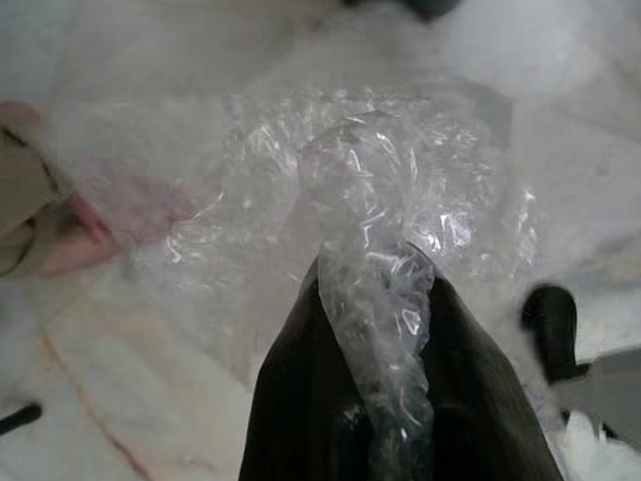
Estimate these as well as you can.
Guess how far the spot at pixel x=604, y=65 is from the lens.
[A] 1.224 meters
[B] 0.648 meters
[B]
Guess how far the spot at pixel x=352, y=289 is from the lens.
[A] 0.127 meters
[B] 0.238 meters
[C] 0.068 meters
[C]
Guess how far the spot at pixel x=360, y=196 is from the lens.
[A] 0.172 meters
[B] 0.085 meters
[B]
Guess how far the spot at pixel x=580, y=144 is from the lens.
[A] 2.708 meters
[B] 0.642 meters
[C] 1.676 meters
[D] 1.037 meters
[B]
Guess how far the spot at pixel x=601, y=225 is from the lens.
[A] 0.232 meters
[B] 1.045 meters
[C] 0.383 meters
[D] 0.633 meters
[D]
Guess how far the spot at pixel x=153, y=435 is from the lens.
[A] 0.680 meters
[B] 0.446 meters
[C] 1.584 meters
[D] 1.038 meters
[A]
